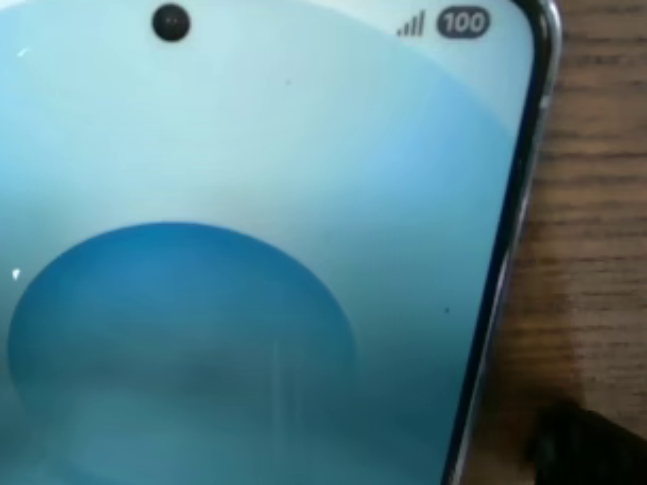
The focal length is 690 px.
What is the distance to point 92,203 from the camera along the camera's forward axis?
0.073 m

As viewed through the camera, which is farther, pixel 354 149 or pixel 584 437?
pixel 584 437

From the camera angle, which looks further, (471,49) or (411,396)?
(411,396)

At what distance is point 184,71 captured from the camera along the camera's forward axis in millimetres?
66

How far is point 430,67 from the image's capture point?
0.229ft

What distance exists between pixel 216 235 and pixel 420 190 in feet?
0.075

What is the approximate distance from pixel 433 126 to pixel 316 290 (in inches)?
0.91

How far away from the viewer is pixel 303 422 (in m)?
0.092

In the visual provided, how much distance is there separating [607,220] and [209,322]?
50 mm

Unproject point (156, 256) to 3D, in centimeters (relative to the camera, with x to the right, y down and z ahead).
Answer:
(-1.9, 0.2, 7.7)

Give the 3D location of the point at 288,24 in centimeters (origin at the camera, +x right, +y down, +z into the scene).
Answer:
(-0.3, -2.1, 6.5)

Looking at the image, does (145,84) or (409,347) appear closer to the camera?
(145,84)

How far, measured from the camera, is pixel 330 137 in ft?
0.236

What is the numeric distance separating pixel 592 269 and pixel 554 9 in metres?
0.035

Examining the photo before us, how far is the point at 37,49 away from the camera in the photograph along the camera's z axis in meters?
0.064

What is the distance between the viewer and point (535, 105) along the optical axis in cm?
7.4

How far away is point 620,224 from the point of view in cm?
9.0

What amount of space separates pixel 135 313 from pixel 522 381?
0.054 m

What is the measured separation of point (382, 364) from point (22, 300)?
4.5 cm

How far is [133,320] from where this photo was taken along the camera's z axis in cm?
8.1

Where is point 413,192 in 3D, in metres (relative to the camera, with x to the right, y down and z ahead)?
(0.010, -0.006, 0.077)
